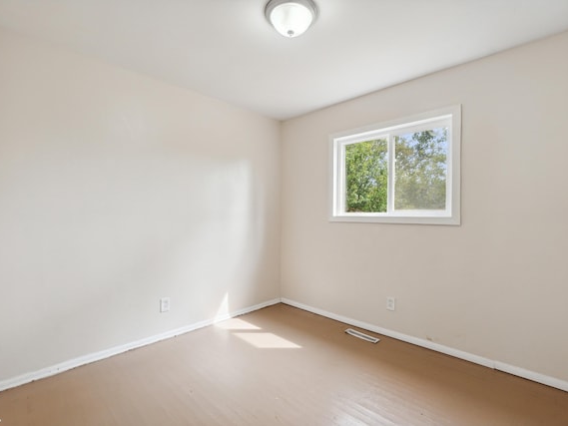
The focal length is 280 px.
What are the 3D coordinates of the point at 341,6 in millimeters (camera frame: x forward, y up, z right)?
(1681, 1229, 347)

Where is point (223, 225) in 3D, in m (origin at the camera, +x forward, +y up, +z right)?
(3.20, -0.15, -0.68)

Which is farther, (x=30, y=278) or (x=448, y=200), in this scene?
(x=448, y=200)

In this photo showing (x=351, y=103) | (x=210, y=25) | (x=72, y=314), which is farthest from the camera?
(x=351, y=103)

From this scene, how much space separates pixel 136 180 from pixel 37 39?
3.79ft

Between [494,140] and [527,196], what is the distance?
1.58 ft

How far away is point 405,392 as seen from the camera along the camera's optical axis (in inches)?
74.6

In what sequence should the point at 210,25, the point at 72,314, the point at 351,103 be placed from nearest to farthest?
the point at 210,25 < the point at 72,314 < the point at 351,103

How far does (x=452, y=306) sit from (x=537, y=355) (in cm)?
59

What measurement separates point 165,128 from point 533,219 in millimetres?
3121

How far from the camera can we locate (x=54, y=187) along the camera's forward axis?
2.14 metres

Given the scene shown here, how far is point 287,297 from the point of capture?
3765 mm

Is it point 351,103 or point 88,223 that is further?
point 351,103

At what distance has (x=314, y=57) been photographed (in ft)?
7.33

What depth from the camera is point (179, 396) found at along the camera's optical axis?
1.86 meters

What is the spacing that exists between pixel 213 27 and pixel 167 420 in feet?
8.04

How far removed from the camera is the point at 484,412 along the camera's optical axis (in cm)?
169

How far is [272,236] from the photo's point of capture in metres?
3.75

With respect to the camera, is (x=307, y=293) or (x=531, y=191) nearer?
(x=531, y=191)

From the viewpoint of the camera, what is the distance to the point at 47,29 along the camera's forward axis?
197 cm

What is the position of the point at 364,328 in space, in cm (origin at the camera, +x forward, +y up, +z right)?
(294, -121, 85)

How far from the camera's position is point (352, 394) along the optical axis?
1.88 metres

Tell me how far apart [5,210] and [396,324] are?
325cm
